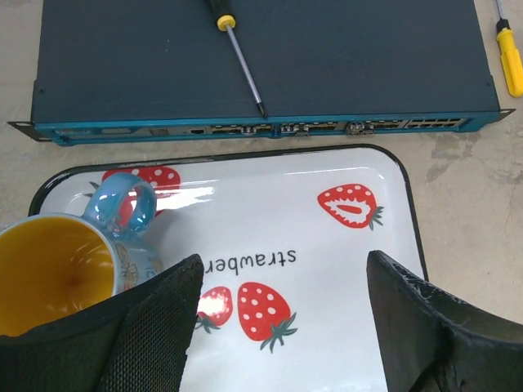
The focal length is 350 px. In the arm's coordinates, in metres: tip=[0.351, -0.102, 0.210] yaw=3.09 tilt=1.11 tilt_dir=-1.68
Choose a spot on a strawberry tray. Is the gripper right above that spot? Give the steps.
Strawberry tray: at (321, 245)
Where the gripper would land: (274, 281)
Gap right in the picture ≈ 0.045 m
Gap up in the picture ≈ 0.034 m
Picture right, in the arm's axes = (cos(yaw), sin(yaw)) = (cos(3.09), sin(3.09)) = (-0.999, 0.052)
Picture up, in the arm's axes = (-sin(yaw), cos(yaw)) = (-0.052, -0.999)
Move = gap right · picture right + gap up · picture up = 0.045 · (-0.999, 0.052) + 0.034 · (-0.052, -0.999) = (-0.047, -0.032) m
Goal = tip + move = (0.351, -0.102) + (-0.047, -0.032) = (0.304, -0.134) m
Distance to move = √((-0.047)² + (-0.032)²) = 0.057 m
Lined up (within 0.02 m)? 0.057 ≥ 0.02, so no
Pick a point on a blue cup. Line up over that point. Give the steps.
Blue cup: at (36, 273)
Where the gripper would land: (274, 281)
Gap right in the picture ≈ -0.173 m
Gap up in the picture ≈ 0.000 m
Picture right, in the arm's axes = (cos(yaw), sin(yaw)) = (cos(3.09), sin(3.09)) = (-0.999, 0.052)
Picture up, in the arm's axes = (-sin(yaw), cos(yaw)) = (-0.052, -0.999)
Move = gap right · picture right + gap up · picture up = -0.173 · (-0.999, 0.052) + 0.000 · (-0.052, -0.999) = (0.173, -0.009) m
Goal = tip + move = (0.351, -0.102) + (0.173, -0.009) = (0.524, -0.111) m
Distance to move = √(0.173² + (-0.009)²) = 0.173 m
Already lined up (within 0.02 m)? 0.173 ≥ 0.02, so no
